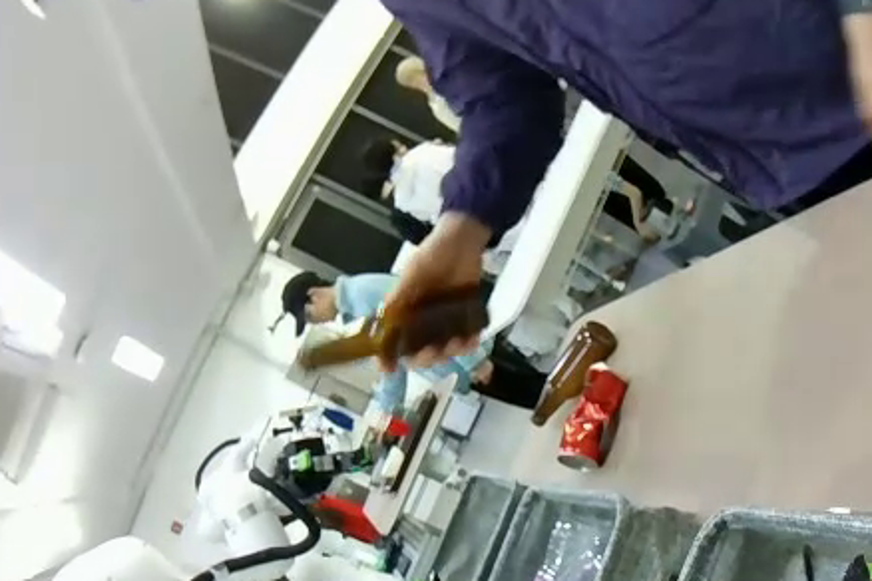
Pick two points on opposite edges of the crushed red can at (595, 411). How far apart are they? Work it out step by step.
True span ≈ 12.3 cm
Edge pixels: (576, 467), (611, 370)
Span in the image = √((611 - 576)² + (467 - 370)²) = 103 px
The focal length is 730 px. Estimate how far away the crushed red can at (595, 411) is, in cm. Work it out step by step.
Distance from the camera = focal length · true span / span in the image = 730 · 12.3 / 103 = 87.2 cm
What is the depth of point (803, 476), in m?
0.468
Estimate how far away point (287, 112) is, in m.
5.909
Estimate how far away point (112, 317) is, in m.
3.567
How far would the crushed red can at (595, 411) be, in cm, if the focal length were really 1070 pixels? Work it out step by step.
Distance from the camera = focal length · true span / span in the image = 1070 · 12.3 / 103 = 127.8 cm
